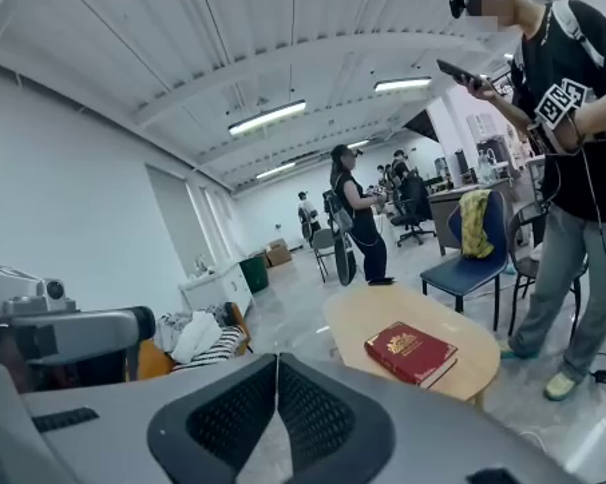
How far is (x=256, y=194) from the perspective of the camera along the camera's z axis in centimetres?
523.8

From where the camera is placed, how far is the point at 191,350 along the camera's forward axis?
3.594ft

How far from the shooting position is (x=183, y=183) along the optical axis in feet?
11.468

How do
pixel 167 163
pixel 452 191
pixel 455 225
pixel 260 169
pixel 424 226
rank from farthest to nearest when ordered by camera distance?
pixel 260 169 > pixel 424 226 > pixel 167 163 > pixel 452 191 > pixel 455 225

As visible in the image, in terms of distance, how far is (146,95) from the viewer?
5.222 ft

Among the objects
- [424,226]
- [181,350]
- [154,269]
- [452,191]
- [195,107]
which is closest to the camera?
[181,350]

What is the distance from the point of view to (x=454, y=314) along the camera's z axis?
68.6 centimetres

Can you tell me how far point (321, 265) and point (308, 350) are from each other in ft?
5.463

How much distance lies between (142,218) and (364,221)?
2.163m

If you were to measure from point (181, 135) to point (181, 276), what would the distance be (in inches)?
88.53

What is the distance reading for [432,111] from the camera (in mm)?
4305

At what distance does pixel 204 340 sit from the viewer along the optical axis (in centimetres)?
119.8

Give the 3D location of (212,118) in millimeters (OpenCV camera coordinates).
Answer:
(-1333, -1906, 2641)

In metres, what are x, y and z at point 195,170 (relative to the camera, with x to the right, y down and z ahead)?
(-2.235, -1.557, 3.837)

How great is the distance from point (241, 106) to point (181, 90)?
1088mm

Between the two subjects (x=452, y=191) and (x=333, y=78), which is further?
(x=333, y=78)

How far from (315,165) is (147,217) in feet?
14.345

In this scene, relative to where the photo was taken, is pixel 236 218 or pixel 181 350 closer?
pixel 181 350

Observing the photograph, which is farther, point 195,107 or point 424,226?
point 424,226

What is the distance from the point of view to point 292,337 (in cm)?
176.7

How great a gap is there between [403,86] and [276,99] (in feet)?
7.217

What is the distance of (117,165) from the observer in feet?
4.917

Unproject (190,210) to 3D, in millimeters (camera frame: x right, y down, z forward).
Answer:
(-2056, -607, 3378)
